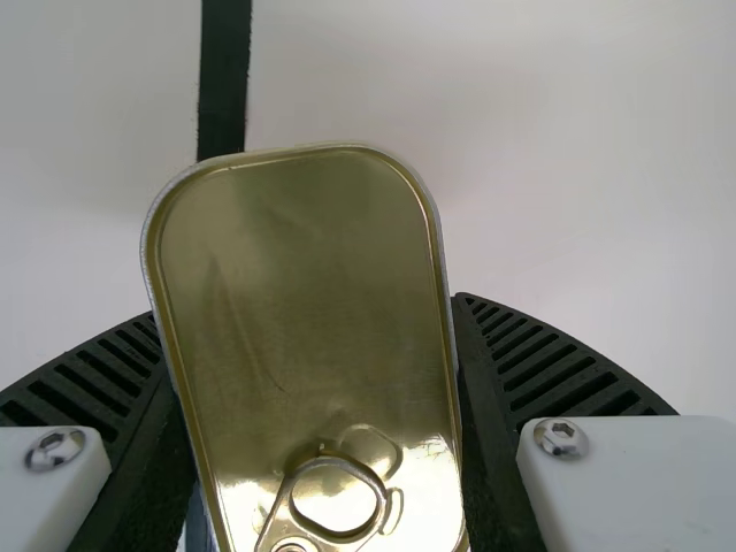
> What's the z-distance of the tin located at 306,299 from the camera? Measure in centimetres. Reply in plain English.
The distance from the camera to the tin located at 306,299 is 8.6 centimetres.
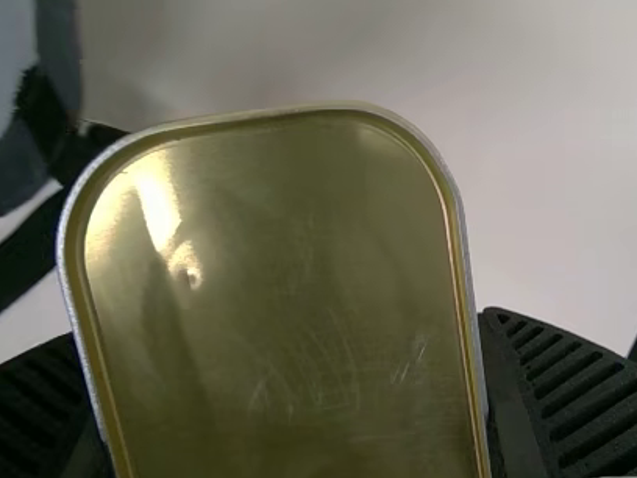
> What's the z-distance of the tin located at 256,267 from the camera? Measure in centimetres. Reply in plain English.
The distance from the camera to the tin located at 256,267 is 8.6 centimetres.
